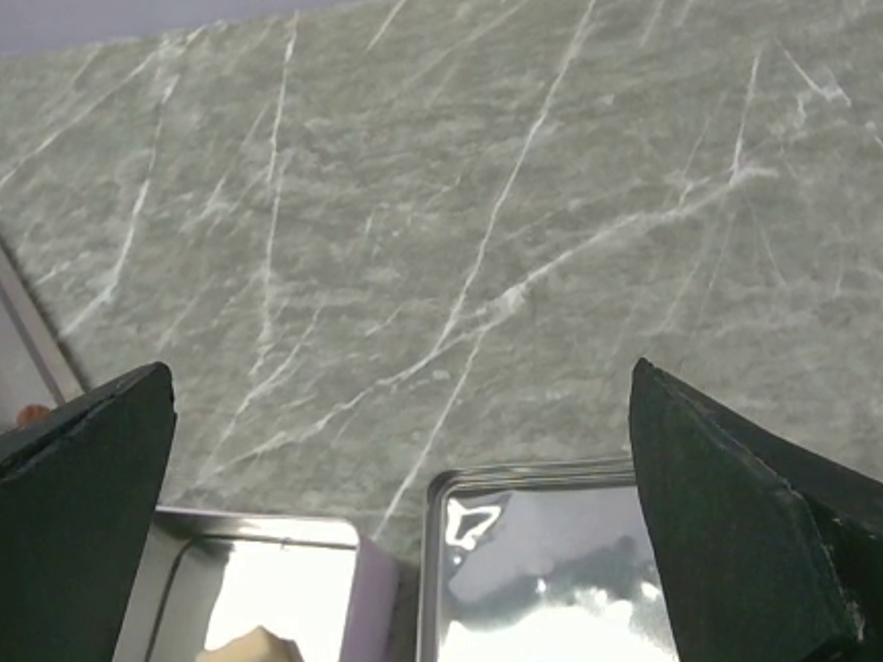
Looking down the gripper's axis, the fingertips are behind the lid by 8 mm.
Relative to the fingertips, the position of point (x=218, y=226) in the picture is higher.
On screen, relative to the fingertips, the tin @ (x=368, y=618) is lower.
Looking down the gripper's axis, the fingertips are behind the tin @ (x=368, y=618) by 21 mm.
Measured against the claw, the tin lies left.
